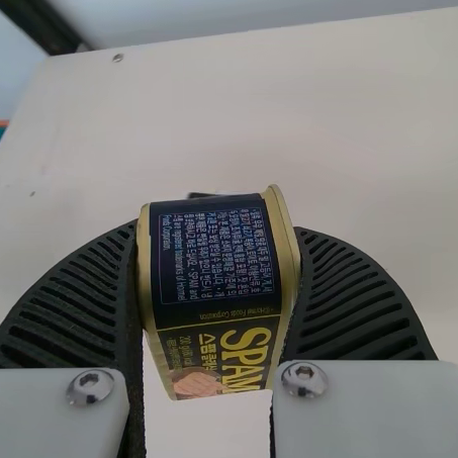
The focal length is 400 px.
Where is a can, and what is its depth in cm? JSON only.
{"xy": [219, 271], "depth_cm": 10.9}
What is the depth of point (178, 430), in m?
0.302
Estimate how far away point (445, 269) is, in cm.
26.7
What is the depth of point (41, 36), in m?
0.554
